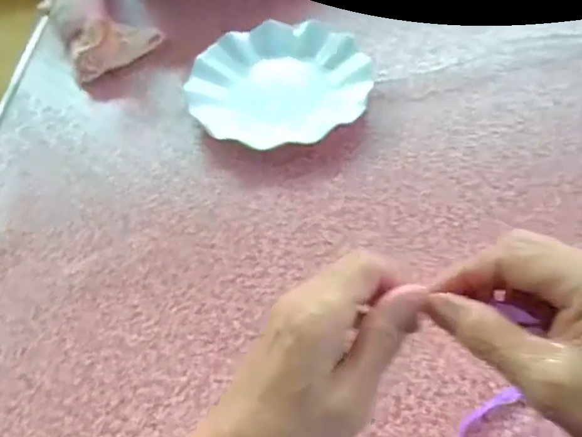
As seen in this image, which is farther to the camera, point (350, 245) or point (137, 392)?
point (350, 245)

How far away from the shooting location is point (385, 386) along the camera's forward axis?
0.346 m

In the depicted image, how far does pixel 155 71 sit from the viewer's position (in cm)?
55.5

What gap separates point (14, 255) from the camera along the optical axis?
0.430 meters

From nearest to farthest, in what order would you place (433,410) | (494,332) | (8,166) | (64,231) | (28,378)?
1. (494,332)
2. (433,410)
3. (28,378)
4. (64,231)
5. (8,166)

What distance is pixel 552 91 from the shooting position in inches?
19.66

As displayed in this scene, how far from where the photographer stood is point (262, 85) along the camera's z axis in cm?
51.1

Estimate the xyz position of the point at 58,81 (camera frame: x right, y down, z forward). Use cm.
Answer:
(-25.9, -15.2, 55.5)

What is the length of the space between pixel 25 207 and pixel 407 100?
37.9 cm

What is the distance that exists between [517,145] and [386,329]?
305mm

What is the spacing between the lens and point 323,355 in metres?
0.221

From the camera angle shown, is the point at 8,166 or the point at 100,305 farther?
the point at 8,166

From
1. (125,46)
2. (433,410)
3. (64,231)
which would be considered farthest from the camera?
(125,46)

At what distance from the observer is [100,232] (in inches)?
17.44

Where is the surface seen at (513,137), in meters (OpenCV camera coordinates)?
(0.209, -0.076, 0.466)

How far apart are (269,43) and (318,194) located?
201 millimetres

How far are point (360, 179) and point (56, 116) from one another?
32.7 cm

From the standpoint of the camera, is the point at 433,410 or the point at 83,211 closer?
the point at 433,410

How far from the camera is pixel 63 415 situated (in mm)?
353

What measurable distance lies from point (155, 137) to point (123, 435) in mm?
276

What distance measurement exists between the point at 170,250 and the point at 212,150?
108mm

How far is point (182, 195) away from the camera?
45.7 centimetres

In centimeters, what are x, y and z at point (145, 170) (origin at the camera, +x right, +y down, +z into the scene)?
(-14.0, -4.6, 47.9)
